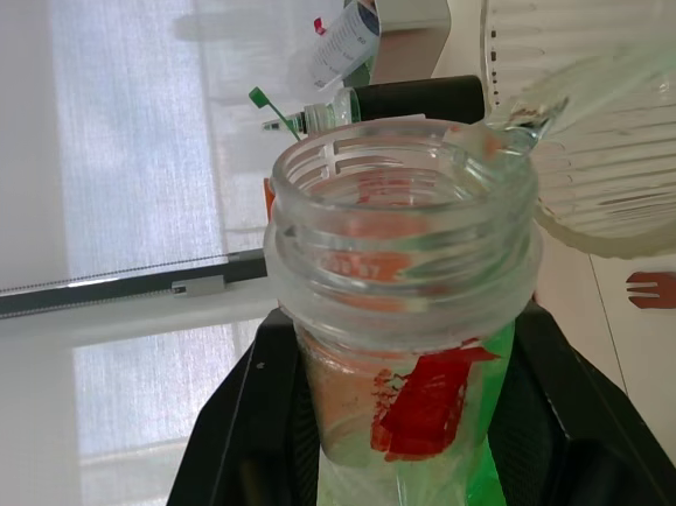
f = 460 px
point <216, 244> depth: 76.3 cm.
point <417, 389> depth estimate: 6.2 cm.
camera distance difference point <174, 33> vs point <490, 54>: 56.7 cm.
